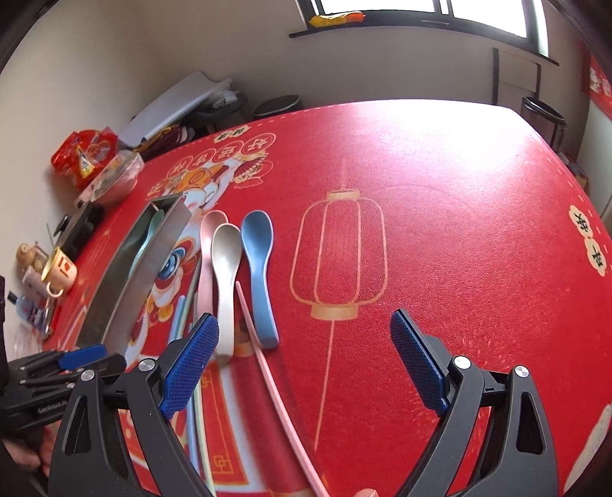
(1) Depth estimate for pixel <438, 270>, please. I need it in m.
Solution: 0.182
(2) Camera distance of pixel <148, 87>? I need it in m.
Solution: 0.837
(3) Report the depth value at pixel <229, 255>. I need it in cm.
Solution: 24.4
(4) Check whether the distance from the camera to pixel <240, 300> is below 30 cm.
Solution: yes
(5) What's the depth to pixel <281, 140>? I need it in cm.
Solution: 39.7
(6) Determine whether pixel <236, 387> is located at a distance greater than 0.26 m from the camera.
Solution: no
